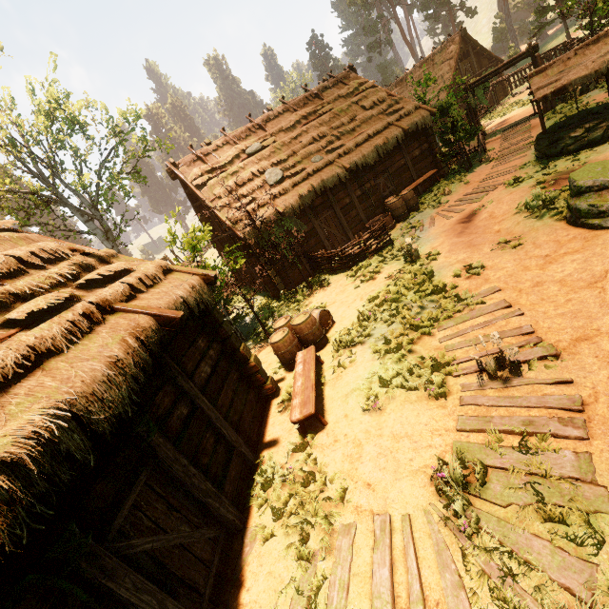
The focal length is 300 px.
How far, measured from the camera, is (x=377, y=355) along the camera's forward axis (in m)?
6.67

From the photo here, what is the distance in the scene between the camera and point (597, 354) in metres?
4.52

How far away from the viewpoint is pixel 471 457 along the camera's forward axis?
406 centimetres

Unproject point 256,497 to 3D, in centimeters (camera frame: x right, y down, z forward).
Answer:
(-84, 337, 532)

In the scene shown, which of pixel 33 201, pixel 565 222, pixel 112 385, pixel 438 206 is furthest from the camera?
pixel 33 201

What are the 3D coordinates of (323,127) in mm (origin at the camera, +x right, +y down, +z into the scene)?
(966, -9238, 15852)

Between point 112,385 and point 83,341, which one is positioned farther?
point 83,341

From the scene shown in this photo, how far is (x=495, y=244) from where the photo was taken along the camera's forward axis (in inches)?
325

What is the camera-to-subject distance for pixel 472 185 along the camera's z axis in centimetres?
1375

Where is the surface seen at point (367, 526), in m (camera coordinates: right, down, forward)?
(0.84, 2.96, 4.05)

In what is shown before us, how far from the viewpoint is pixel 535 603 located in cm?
276

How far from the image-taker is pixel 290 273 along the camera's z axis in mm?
14555

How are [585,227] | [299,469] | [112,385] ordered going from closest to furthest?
[112,385]
[299,469]
[585,227]

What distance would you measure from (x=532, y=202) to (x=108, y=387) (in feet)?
34.1

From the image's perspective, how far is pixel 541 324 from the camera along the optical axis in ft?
17.7

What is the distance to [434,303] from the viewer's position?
7.57 metres

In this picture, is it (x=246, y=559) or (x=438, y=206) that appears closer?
(x=246, y=559)

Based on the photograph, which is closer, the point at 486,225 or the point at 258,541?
the point at 258,541

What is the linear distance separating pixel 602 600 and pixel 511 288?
5319 millimetres

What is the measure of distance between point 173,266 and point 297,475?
492 centimetres

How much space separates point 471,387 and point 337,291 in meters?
6.99

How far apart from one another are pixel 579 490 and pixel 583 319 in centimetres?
320

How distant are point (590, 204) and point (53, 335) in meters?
9.95
